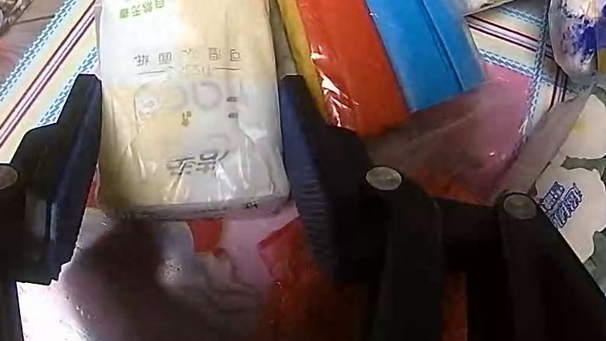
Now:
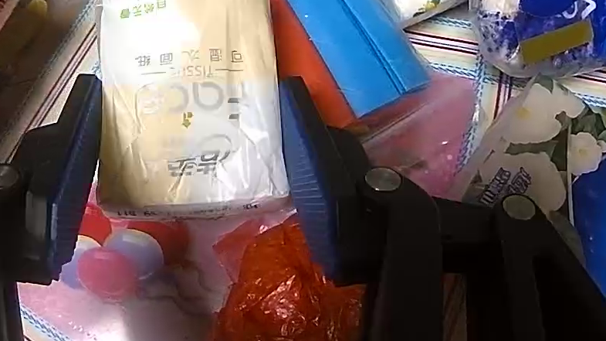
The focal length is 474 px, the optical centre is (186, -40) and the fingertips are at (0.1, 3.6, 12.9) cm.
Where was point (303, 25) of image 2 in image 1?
out of view
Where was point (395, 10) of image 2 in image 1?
out of view
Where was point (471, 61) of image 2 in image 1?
[530, 58]
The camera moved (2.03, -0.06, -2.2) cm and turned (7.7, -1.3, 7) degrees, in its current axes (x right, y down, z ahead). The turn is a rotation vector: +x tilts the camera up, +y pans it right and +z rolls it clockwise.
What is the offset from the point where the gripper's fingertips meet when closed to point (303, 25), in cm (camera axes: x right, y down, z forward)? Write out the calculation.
Match in image 1: out of view, so can't triangulate
Depth ≈ 14.4 cm
Right of the camera = (x − centre x) × depth / focal length = (303 − 186) × 14.4 / 474 = 3.6 cm
Down from the camera = (y − centre y) × depth / focal length = (25 − (-40)) × 14.4 / 474 = 2.0 cm
Offset = (right, down, depth) − fingertips = (3.6, 2.0, 14.4) − (0.1, 3.6, 12.9) = (3.5, -1.6, 1.5) cm
Would closing now pinch that exact spot? no
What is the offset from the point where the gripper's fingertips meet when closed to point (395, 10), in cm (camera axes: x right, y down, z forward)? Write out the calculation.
Match in image 1: out of view, so can't triangulate
Depth ≈ 13.6 cm
Right of the camera ≈ 6.5 cm
Down from the camera ≈ 1.5 cm
Offset = (right, down, depth) − fingertips = (6.5, 1.5, 13.6) − (0.1, 3.6, 12.9) = (6.4, -2.1, 0.7) cm
Would closing now pinch that exact spot? no
